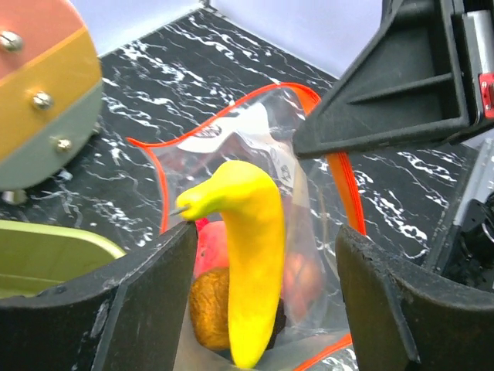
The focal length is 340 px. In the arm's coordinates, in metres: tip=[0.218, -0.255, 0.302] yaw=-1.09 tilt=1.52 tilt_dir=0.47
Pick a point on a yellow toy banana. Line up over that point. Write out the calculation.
Yellow toy banana: pixel (257, 241)
Going straight down, the gripper lands at: (259, 244)
Error right in the image ~ -0.001 m
Error up in the image ~ 0.000 m
Image right, in the arm's axes = (cos(yaw), sin(yaw)) = (cos(-1.09), sin(-1.09)) = (0.462, -0.887)
Image up, in the arm's axes = (-sin(yaw), cos(yaw)) = (0.887, 0.462)
Move = error right * image right + error up * image up = -0.001 * (0.462, -0.887) + 0.000 * (0.887, 0.462) = (0.000, 0.001) m
Target = tip + move = (0.218, -0.255) + (0.000, 0.001) = (0.218, -0.254) m
Length of the move = sqrt(0.000**2 + 0.001**2) = 0.001 m
Lined up to begin with (within 0.02 m)? 0.001 < 0.02, so yes
